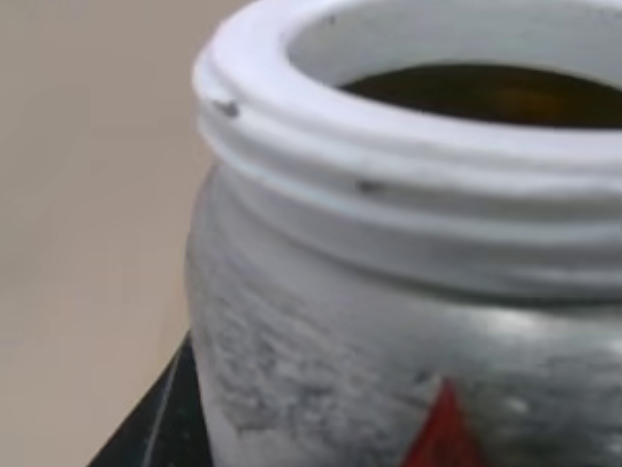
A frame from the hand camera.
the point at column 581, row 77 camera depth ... 6.6 cm
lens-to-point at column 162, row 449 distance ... 6.6 cm
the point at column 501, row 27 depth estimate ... 6.6 cm
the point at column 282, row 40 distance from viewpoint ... 6.0 cm
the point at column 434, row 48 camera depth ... 6.7 cm
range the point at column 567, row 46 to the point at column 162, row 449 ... 4.6 cm
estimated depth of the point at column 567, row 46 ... 6.5 cm
